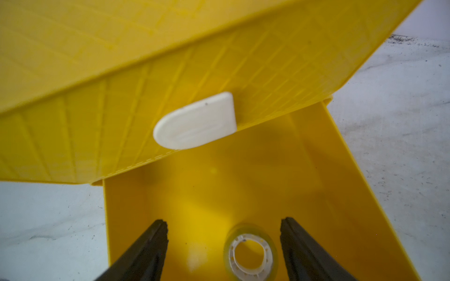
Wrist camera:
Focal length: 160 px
The remaining forward travel before the fingers are even with the matt yellow plastic drawer located at 222,184 is 0.066 m.
